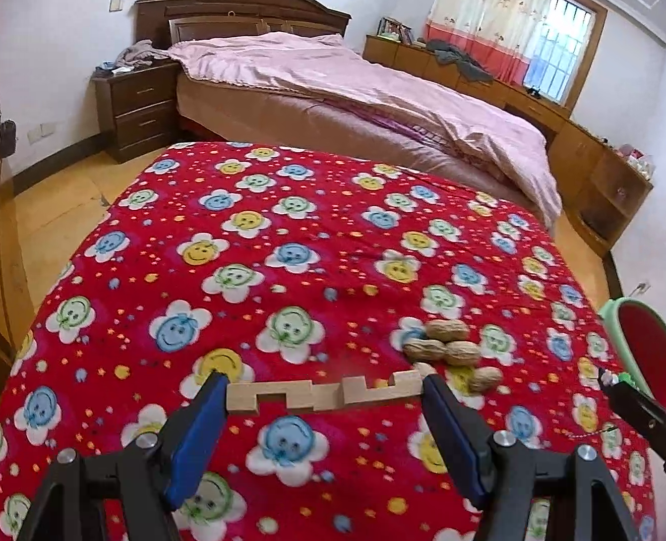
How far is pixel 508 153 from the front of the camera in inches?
30.21

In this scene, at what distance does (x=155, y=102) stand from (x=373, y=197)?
1.63 m

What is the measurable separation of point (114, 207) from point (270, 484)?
284mm

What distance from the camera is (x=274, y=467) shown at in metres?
0.13

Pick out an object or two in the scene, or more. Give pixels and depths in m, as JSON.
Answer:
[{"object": "red flowered blanket", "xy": [282, 265], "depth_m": 0.234}, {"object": "pink cover", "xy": [358, 94], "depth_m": 1.007}, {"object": "notched wooden block", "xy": [323, 394], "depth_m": 0.109}, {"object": "dark nightstand", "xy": [136, 109], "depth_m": 1.239}]

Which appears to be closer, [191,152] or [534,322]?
[534,322]

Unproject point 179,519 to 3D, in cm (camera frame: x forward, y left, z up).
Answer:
(9.9, 7.4, -11.7)

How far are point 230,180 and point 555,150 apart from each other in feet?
10.39

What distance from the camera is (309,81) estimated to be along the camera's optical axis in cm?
108.2

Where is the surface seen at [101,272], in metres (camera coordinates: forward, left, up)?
(0.191, 0.179, 0.002)

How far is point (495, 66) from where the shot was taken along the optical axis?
2419 millimetres

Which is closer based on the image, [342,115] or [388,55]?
[342,115]

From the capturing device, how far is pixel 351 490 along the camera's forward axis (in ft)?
0.42

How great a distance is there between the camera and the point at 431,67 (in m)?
2.64

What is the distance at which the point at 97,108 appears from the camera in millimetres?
1224

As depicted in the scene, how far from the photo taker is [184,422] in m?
0.08

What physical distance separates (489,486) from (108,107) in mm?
1872

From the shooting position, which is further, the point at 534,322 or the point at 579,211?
the point at 579,211
